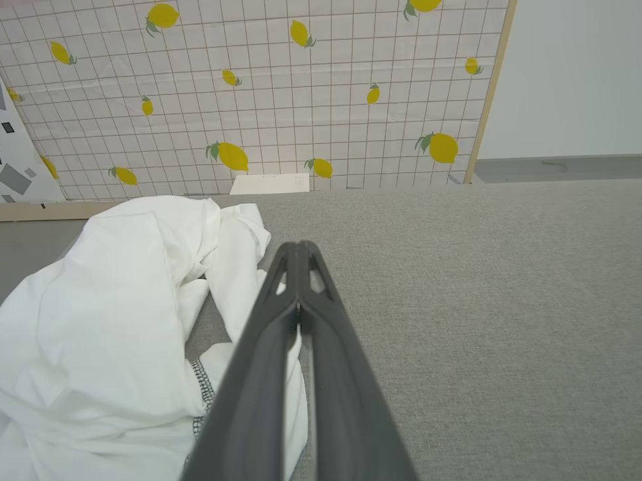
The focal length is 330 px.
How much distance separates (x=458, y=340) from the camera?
0.27 metres

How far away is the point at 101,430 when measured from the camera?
0.597 feet

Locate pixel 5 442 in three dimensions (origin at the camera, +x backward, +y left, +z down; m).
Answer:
(-0.186, 0.201, 0.131)

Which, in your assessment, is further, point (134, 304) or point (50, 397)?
point (134, 304)

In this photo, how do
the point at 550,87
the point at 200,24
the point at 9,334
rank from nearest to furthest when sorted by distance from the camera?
the point at 9,334 → the point at 200,24 → the point at 550,87

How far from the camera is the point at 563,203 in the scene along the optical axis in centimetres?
42.8

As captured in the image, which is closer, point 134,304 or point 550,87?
point 134,304

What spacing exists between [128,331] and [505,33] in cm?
97.8

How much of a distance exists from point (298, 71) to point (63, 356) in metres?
0.81

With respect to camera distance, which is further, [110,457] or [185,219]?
[185,219]

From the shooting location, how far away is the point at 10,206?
39.47 inches

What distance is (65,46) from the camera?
2.385ft

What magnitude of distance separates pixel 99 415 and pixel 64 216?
1164 mm

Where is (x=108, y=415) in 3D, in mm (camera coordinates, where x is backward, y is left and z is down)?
(-185, 126, 105)

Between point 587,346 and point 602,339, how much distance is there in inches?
0.65

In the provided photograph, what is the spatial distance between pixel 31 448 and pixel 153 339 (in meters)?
0.09

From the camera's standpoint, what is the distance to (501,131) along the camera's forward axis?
115.0 centimetres

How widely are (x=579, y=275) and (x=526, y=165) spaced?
1.08 meters

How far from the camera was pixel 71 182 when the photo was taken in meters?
0.96

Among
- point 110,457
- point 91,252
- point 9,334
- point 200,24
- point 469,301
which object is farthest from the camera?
point 200,24

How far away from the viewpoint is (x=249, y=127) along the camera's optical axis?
896 millimetres

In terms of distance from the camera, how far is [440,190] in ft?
1.53

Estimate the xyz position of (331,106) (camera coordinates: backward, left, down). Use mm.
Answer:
(-876, -25, -359)
